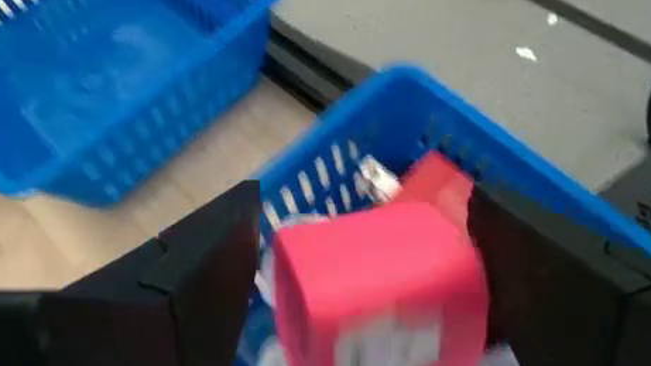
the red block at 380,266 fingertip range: 0.8 in
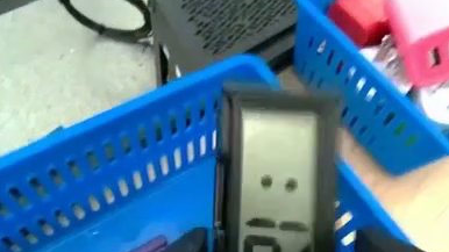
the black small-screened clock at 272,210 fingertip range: 0.7 in
